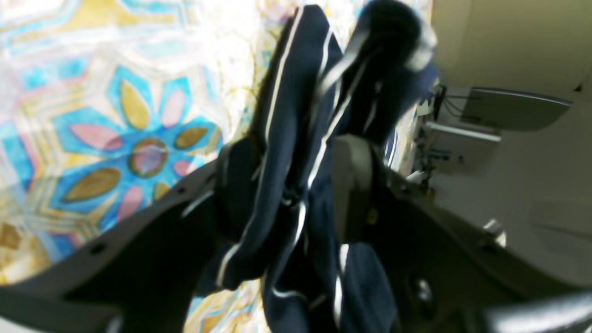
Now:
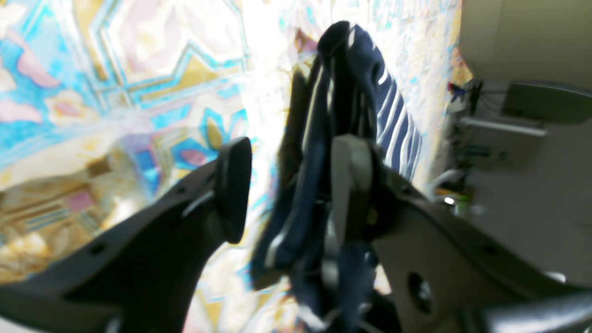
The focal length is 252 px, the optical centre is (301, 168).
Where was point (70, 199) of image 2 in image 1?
out of view
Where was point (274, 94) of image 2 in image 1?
[227, 64]
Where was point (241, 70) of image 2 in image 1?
[178, 22]
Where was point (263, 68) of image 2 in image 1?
[213, 26]
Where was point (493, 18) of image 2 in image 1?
[461, 24]
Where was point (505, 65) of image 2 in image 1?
[469, 72]
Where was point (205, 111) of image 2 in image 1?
[117, 70]
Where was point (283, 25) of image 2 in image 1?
out of view
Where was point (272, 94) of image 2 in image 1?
[225, 63]
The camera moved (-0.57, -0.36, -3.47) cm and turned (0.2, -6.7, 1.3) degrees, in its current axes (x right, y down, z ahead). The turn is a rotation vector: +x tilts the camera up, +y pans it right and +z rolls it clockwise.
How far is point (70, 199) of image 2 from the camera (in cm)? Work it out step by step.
In image 1: out of view, so can't triangulate
Depth by eye ≈ 9.5 cm
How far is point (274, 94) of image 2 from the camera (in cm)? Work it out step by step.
In image 1: (227, 64)
Lens distortion: small
With the camera's turn undone = (227, 64) rotated by (-0.2, 6.7, -1.3) degrees = (256, 69)
Disparity in y = 69 - 94 = -25 px
Pixels from centre = 69 - 168 = -99 px
Depth = (focal length · move down - pixels from centre · move ahead) / disparity = (252 · (-0.36) - (-99) · (-3.47)) / (-25) = (-90.72 - 343.53) / (-25) = -434.25 / (-25) = 17.4 cm
